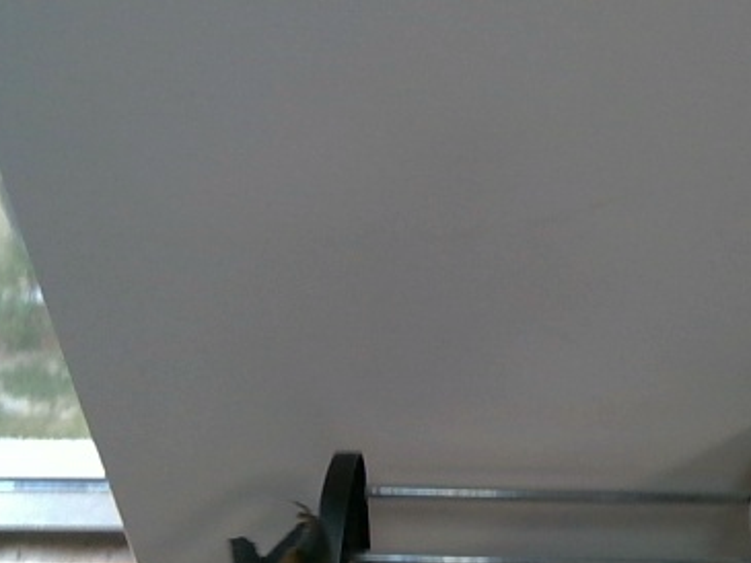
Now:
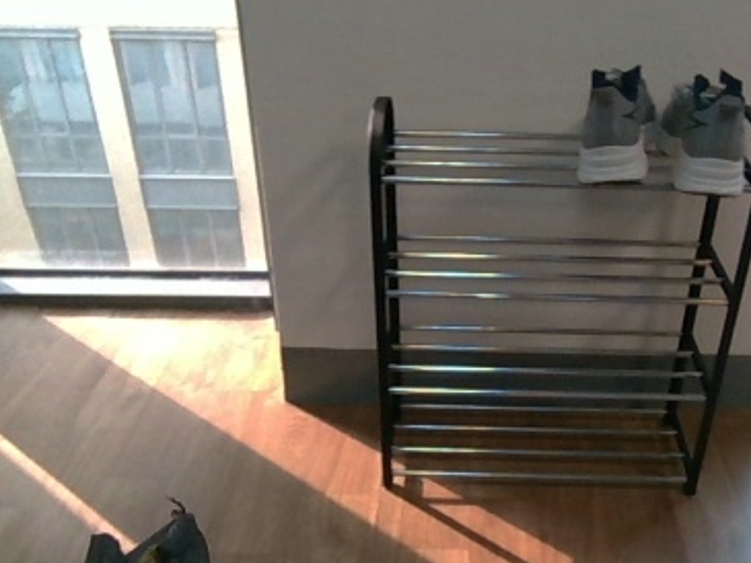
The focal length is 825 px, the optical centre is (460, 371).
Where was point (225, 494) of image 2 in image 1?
hidden
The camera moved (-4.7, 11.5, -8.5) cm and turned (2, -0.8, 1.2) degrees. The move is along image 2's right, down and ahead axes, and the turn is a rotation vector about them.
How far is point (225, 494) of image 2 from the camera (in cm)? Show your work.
In image 1: hidden, so can't triangulate
Estimated depth ≈ 117.5 cm
